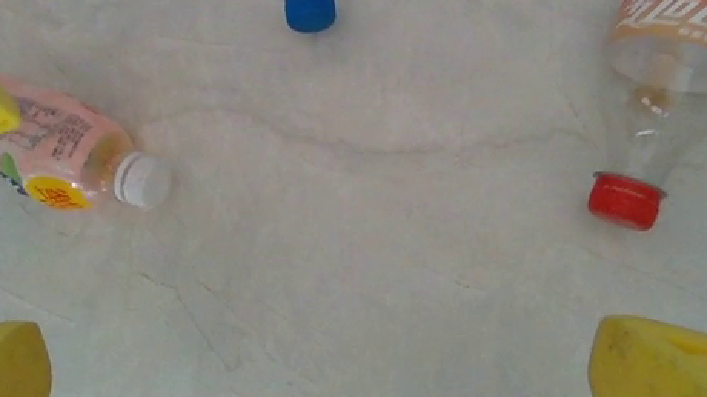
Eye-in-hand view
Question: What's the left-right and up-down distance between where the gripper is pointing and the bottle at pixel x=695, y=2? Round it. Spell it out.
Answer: Right seventeen centimetres, then up zero centimetres

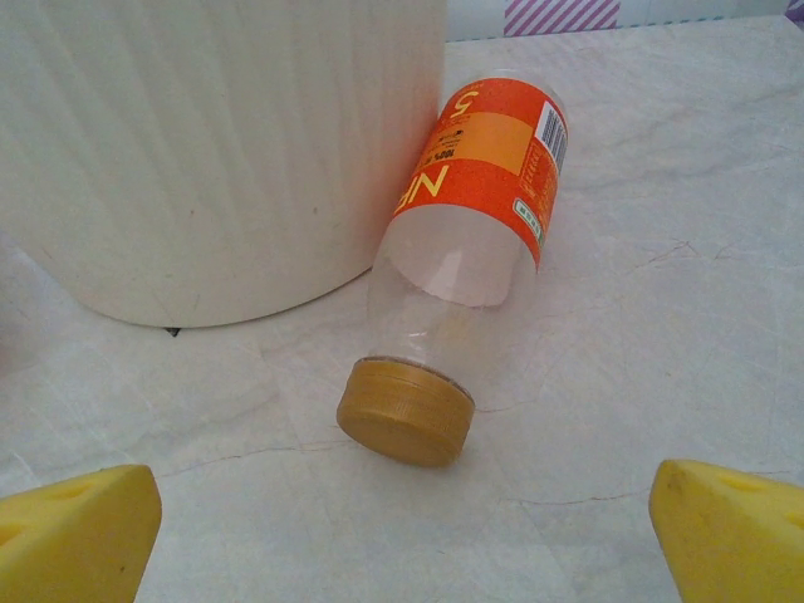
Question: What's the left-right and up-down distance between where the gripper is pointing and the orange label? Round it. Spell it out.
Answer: Right three centimetres, then up four centimetres

